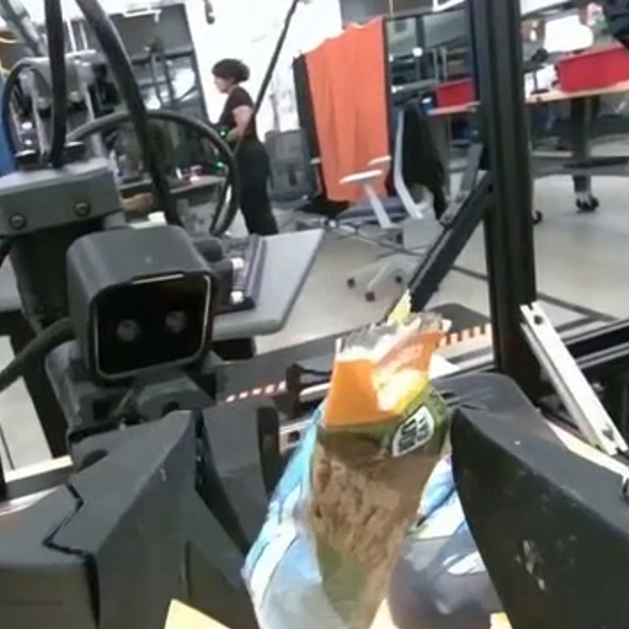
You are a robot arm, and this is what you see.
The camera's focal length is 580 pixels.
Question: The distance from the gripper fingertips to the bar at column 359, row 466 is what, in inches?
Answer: Estimated at 0.5 in.

